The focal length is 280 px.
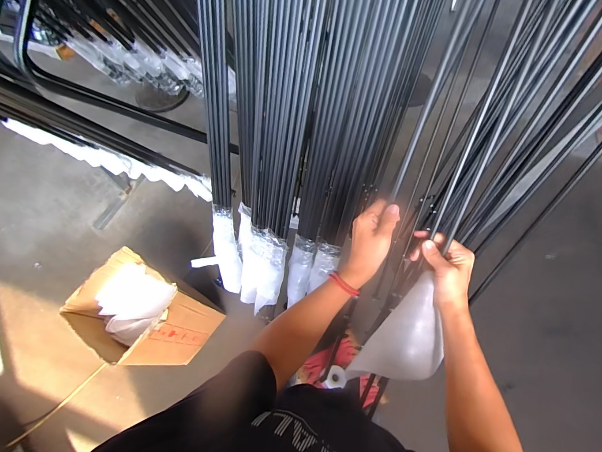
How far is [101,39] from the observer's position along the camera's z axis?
3.676ft

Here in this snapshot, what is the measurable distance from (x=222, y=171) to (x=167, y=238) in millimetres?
1245

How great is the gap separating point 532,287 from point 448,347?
1.497m

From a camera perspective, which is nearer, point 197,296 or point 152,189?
point 197,296

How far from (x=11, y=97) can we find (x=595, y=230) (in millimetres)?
2406

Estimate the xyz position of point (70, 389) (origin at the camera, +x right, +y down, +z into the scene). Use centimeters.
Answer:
(-105.3, 74.9, 129.4)

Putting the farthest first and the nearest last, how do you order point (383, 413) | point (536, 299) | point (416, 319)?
point (536, 299) → point (383, 413) → point (416, 319)

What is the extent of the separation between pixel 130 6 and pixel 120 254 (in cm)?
80.9

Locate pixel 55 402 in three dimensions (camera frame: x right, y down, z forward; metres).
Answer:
(-1.111, 0.801, 1.284)

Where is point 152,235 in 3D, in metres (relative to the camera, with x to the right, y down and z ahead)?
(-0.851, 0.053, 1.628)

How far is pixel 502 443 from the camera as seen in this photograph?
0.313 m

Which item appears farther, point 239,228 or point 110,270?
point 110,270

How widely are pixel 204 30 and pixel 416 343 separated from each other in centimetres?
58.6

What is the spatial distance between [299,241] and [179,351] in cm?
86.7

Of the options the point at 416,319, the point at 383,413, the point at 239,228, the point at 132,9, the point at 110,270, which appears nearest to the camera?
the point at 416,319

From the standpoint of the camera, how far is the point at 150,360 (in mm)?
1021

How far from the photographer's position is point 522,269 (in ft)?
4.948

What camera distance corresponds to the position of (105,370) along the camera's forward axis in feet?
4.258

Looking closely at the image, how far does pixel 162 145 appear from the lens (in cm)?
182.0

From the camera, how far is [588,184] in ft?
5.241

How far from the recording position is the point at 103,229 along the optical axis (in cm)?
165.6

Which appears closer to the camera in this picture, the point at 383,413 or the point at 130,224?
the point at 383,413

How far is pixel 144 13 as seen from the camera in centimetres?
90.4
